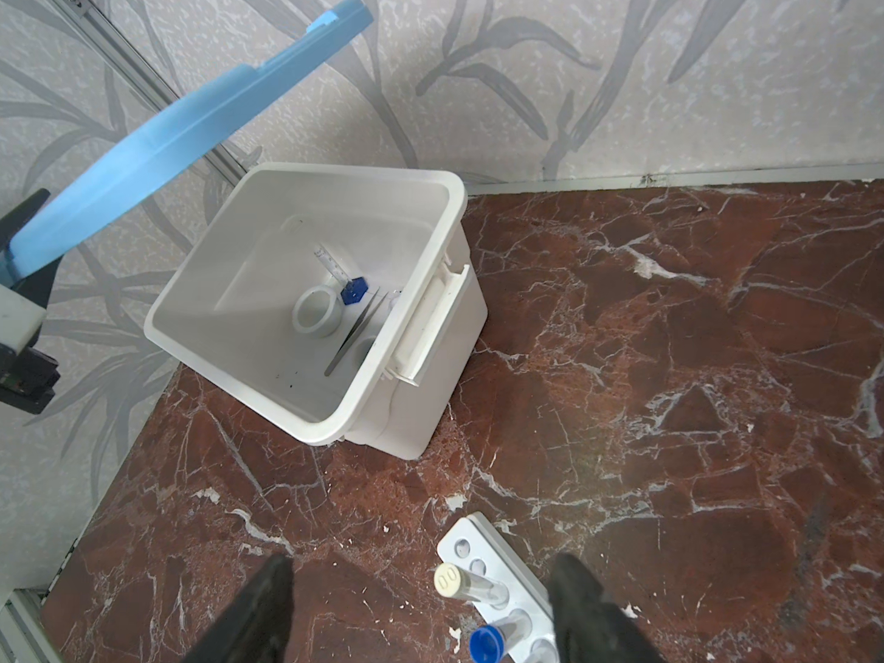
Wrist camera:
> With the picture turned half a revolution, where would the blue lid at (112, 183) lie relative to the gripper, right or left?
Right.
> Turn this photo upside down. Is the blue lid then to the left or right of the gripper?
Right.
